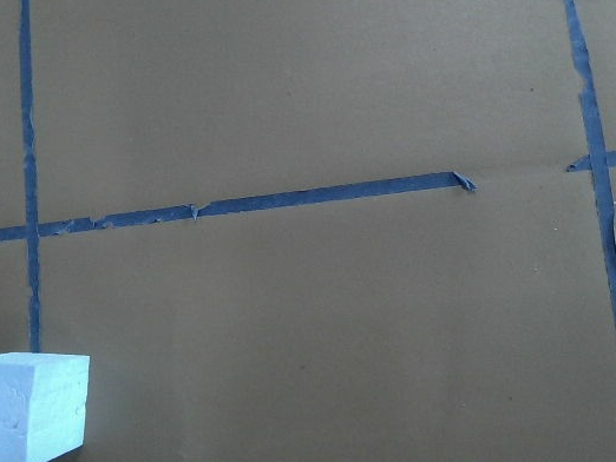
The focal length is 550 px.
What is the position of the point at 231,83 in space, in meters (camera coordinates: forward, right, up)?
(0.389, -0.054, 0.106)

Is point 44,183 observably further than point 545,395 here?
Yes

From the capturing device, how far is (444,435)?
339mm

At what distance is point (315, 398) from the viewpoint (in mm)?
355

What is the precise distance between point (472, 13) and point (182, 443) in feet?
1.14

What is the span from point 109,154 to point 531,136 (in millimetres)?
294

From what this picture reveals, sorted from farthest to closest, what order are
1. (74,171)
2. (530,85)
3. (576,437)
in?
(74,171) → (530,85) → (576,437)

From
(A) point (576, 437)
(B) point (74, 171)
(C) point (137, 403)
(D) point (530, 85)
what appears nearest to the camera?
(A) point (576, 437)

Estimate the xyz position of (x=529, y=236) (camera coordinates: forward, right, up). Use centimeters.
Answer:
(34.3, 14.0, -0.3)

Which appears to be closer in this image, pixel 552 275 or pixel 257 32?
pixel 552 275

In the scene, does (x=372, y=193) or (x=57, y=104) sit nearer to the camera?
(x=372, y=193)

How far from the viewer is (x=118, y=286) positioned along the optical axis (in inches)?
15.27

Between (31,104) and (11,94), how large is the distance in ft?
0.06

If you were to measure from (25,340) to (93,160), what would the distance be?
13.9cm

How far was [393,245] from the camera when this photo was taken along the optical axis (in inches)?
14.05

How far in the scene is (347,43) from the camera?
1.238 feet

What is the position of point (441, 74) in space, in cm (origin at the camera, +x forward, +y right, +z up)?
(36.3, 9.0, 10.5)

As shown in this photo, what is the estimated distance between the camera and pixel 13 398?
32.8cm

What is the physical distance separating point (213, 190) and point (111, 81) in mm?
116

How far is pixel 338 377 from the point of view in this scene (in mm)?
354

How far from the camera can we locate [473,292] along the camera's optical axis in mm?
345

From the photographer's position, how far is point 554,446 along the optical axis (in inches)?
12.89

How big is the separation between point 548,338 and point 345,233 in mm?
142
